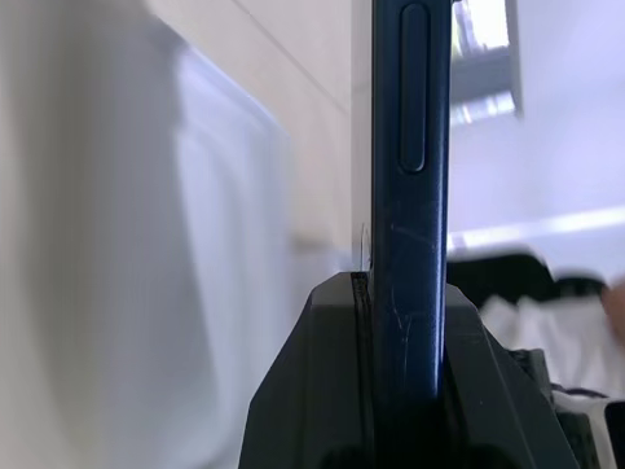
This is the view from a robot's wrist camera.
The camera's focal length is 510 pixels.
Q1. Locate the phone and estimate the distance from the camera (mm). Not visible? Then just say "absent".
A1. column 417, row 126, 63 millimetres

